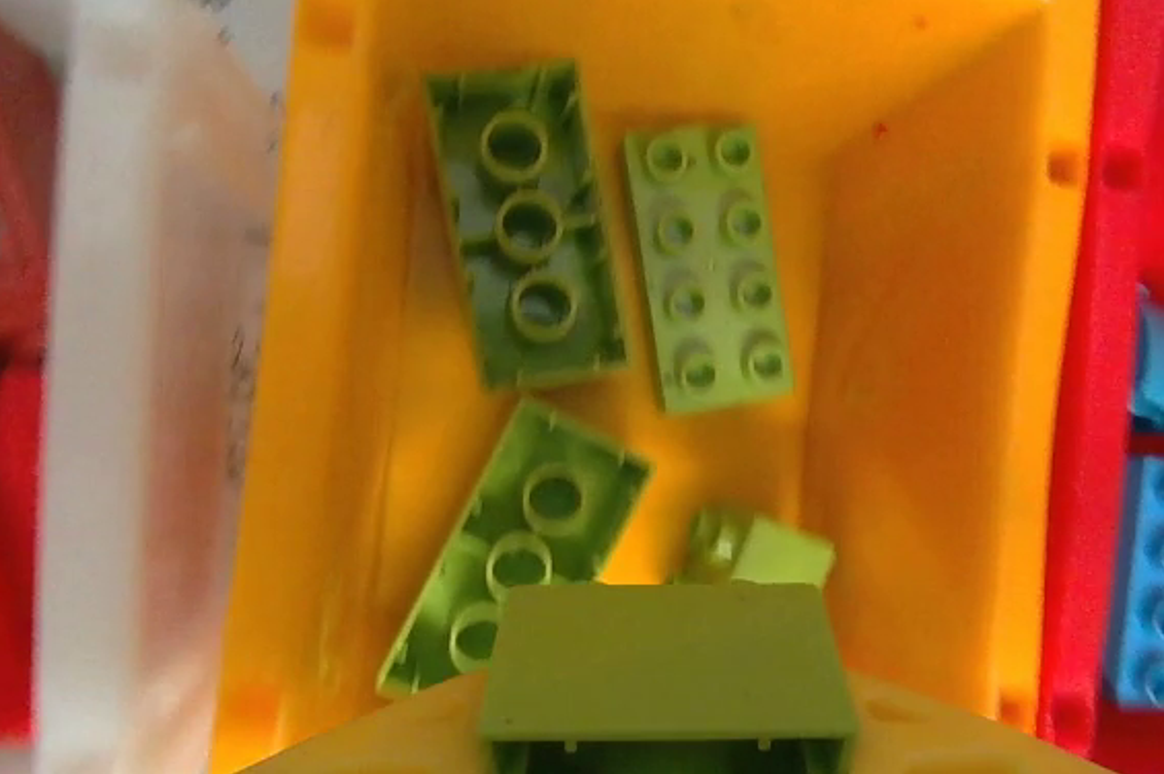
The longest side of the green lego near 520,184 is approximately 2.5 in.
In reality, the green lego near 520,184 is 1.2 in wide.
To fit around the lime green brick near 693,173, the fingers should spread 1.2 in.
Lengthwise, the lime green brick near 693,173 comes in at around 2.5 in.
Out of the glossy yellow bin near 909,68 and the lime green brick near 693,173, closest to the camera is the glossy yellow bin.
